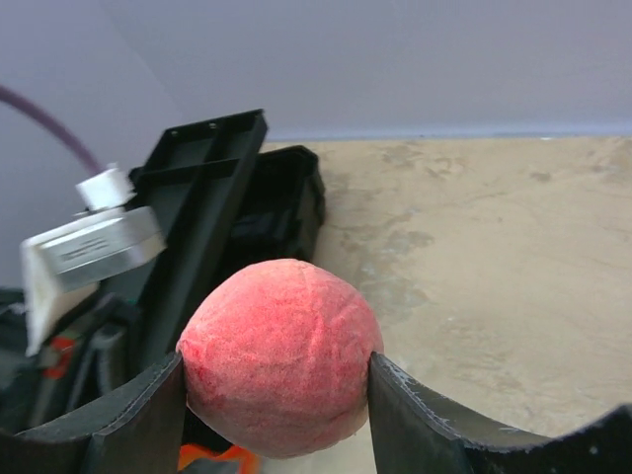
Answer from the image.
- camera distance the point at (255, 59) minus the point at (336, 427): 58.0 centimeters.
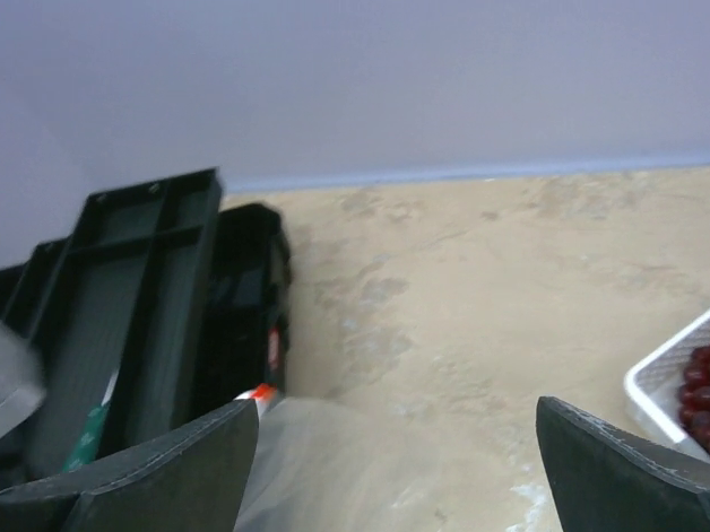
- camera distance the point at (317, 378) minus the point at (185, 301): 13.7 centimeters.
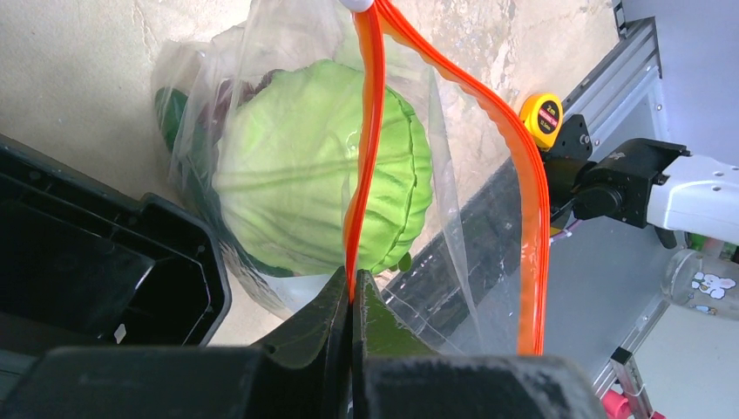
- camera distance the point at (566, 243) minus the point at (294, 154): 40.6 centimeters.
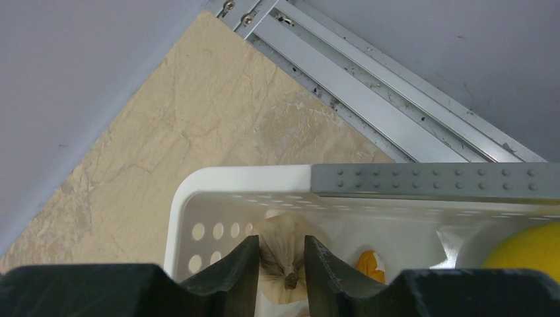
- camera distance the point at (27, 162) minus the point at (328, 88): 4.9 centimeters.
